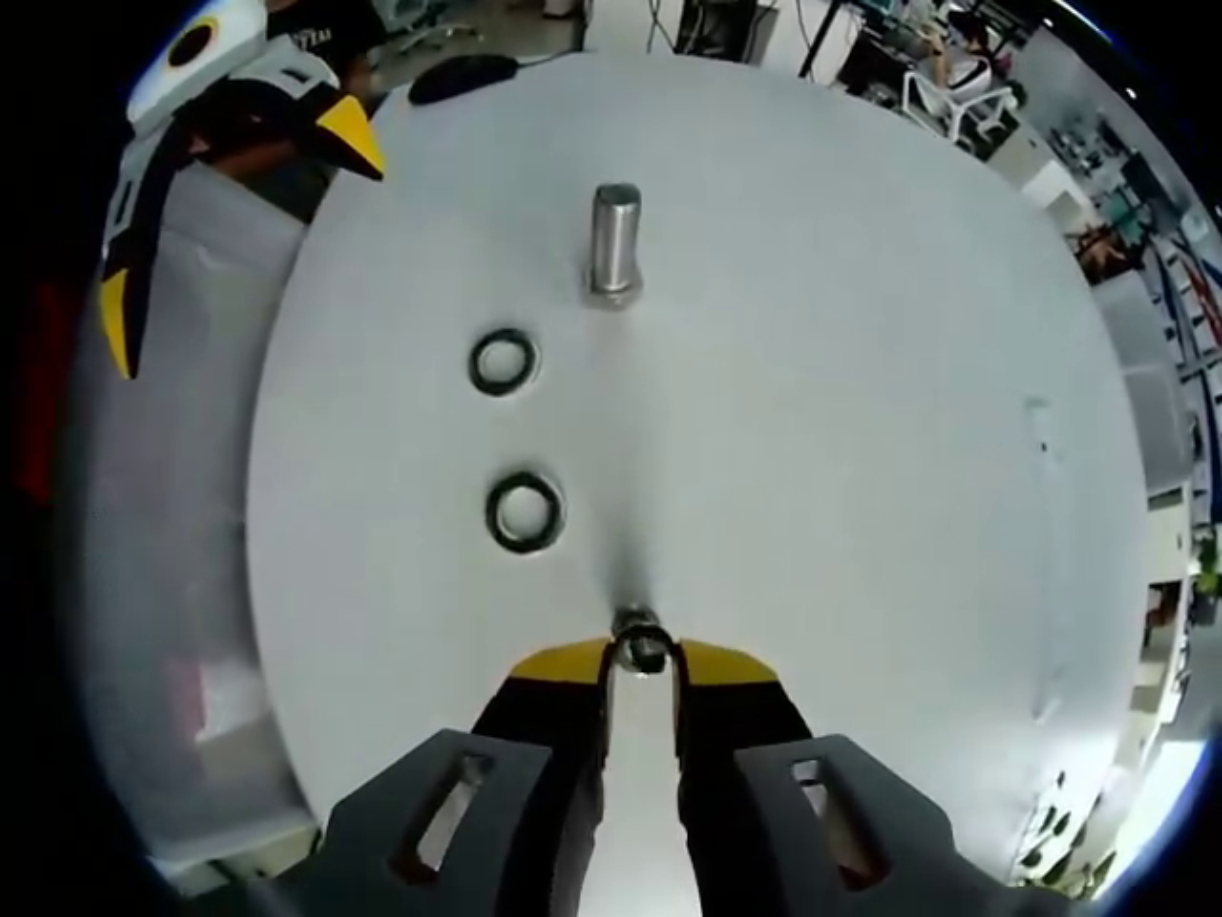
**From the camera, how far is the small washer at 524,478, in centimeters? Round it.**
17 cm

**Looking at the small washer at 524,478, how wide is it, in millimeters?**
35 mm

